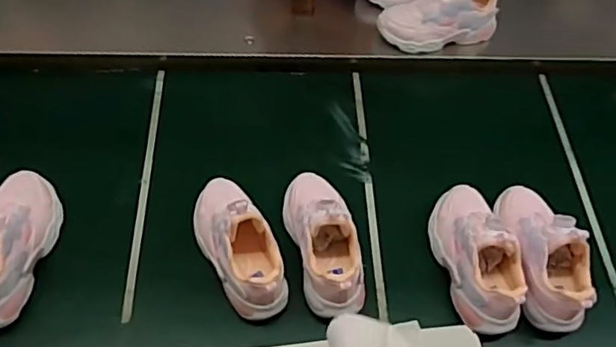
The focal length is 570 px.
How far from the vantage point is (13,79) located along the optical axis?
0.864 meters

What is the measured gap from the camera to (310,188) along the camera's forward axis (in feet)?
2.449

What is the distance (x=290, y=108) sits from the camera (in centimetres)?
87.5

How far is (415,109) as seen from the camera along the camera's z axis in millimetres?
930

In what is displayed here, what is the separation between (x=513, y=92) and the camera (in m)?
0.931

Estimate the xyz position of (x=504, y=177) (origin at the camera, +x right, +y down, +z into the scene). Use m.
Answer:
(0.299, 0.007, 0.870)

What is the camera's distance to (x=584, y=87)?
36.90 inches

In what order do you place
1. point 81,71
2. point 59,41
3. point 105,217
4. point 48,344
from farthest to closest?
point 59,41 → point 81,71 → point 105,217 → point 48,344

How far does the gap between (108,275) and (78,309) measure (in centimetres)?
5.4

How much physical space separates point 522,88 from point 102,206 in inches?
26.64

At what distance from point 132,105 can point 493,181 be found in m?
0.560

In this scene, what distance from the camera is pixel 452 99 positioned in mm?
933

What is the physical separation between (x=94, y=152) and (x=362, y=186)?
1.274 ft

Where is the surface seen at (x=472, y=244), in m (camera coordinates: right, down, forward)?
(0.195, 0.084, 0.673)

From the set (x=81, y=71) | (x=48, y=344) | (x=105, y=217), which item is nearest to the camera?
(x=48, y=344)

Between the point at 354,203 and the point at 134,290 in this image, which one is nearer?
the point at 134,290

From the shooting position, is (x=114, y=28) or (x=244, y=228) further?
(x=114, y=28)

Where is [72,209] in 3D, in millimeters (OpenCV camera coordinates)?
(-319, 48, 759)

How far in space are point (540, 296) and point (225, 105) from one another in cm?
51.9

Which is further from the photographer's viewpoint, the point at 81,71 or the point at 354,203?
the point at 81,71

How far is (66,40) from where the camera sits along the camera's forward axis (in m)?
1.225

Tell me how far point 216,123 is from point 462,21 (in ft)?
1.354

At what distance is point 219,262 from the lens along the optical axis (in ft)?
2.199
